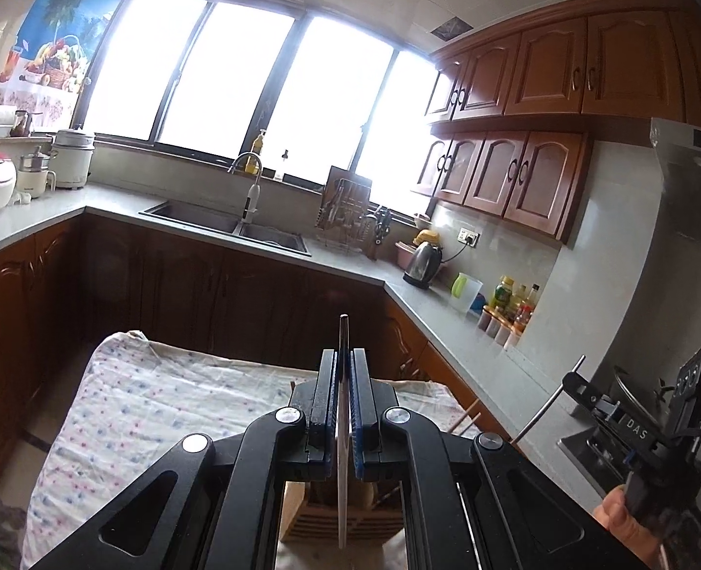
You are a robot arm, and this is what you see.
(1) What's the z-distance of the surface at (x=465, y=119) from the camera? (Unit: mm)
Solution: about 1268 mm
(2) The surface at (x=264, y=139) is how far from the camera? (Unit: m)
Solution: about 1.634 m
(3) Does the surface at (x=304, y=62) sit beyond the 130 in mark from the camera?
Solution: no
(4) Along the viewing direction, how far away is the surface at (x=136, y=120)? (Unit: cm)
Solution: about 136.7 cm
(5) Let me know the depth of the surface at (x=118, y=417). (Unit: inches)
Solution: about 12.5 in
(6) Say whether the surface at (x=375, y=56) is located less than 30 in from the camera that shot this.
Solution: no
